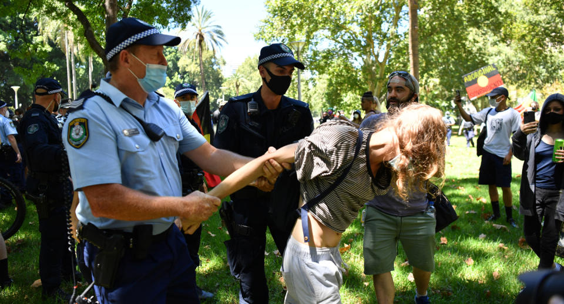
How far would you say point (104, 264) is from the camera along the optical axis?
83.4 inches

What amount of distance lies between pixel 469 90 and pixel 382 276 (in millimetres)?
7970

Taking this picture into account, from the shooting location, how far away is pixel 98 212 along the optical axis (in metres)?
2.03

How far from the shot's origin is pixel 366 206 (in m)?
3.90

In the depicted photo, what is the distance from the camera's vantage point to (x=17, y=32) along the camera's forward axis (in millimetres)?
12812

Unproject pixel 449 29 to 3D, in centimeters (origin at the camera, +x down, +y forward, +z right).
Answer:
(-762, 2602, 1046)

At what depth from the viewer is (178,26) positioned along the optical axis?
47.6 ft

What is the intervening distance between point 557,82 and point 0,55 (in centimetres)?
4996

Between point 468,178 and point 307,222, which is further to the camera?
point 468,178

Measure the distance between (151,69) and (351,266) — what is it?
146 inches

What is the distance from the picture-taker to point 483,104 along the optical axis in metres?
46.7

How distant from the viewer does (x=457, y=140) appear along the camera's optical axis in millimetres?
27406

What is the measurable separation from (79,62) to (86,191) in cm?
6256

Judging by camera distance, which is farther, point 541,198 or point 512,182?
point 512,182

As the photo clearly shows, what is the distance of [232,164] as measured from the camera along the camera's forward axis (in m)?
2.88

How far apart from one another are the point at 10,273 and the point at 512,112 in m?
8.13

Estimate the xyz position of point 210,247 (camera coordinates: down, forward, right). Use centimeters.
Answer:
(135, 590, -101)

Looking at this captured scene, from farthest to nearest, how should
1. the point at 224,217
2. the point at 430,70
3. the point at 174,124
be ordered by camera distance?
the point at 430,70 → the point at 224,217 → the point at 174,124

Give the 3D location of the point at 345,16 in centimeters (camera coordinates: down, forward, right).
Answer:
(-788, 2420, 370)

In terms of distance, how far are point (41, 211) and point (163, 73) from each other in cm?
280

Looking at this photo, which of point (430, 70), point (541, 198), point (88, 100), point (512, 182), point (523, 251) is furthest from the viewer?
point (430, 70)

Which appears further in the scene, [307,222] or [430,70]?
[430,70]

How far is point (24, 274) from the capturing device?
4988mm
